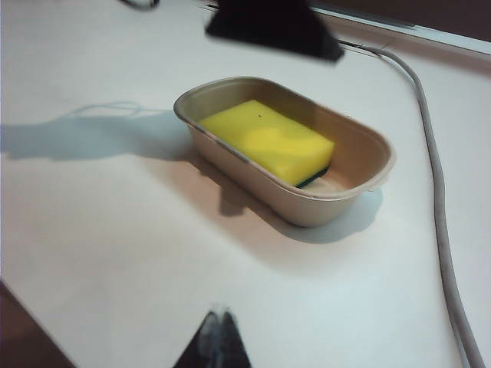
[request] Gripper needs to go left or right to reach the yellow cleaning sponge at [292, 151]?
[reply] right
[request] Give the along-axis distance from the fingertip plane to the yellow cleaning sponge at [292, 151]. Measure in cm.
[reply] about 20.0 cm
